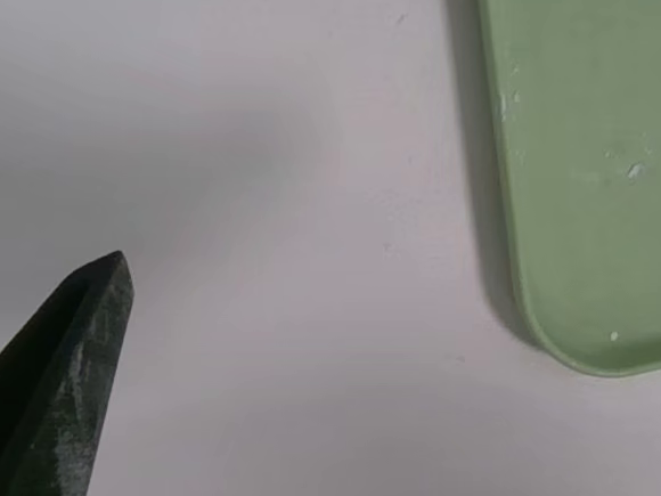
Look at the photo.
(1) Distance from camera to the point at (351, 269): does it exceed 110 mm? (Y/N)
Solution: Y
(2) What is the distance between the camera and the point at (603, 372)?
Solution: About 228 mm.
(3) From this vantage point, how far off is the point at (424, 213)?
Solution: Its depth is about 228 mm.
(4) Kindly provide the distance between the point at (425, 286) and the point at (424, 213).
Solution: About 23 mm apart.
